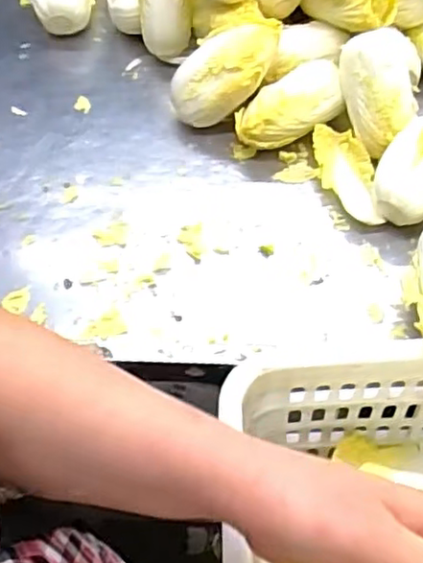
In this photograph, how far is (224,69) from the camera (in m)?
0.694

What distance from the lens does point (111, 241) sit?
0.669 m

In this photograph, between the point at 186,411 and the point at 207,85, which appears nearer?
the point at 186,411

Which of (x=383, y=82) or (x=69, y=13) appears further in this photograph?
(x=69, y=13)

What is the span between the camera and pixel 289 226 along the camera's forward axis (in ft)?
2.194

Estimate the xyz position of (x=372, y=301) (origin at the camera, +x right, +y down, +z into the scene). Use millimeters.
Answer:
(155, 19, 621)

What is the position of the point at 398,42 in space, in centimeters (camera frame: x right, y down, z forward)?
(20.9, -26.7, 69.8)

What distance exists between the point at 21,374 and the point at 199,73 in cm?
46.1

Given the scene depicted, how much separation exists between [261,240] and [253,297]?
0.238 ft

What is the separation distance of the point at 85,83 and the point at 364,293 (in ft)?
1.492

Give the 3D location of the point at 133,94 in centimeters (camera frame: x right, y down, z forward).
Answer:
(-9.8, -23.5, 80.7)

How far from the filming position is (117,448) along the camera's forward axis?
33.3cm

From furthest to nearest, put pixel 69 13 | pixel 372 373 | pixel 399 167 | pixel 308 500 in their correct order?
pixel 69 13 → pixel 399 167 → pixel 372 373 → pixel 308 500

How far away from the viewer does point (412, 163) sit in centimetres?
63.0

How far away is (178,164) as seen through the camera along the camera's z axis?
0.730 metres

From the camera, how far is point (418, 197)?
0.622 meters

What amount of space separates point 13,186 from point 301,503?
0.526m

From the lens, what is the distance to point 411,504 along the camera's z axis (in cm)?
32.1

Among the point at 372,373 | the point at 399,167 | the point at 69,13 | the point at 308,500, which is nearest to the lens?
the point at 308,500

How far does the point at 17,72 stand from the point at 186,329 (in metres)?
0.455

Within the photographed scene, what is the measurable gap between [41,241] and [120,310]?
4.86 inches

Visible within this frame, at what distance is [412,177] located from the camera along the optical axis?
2.051 feet
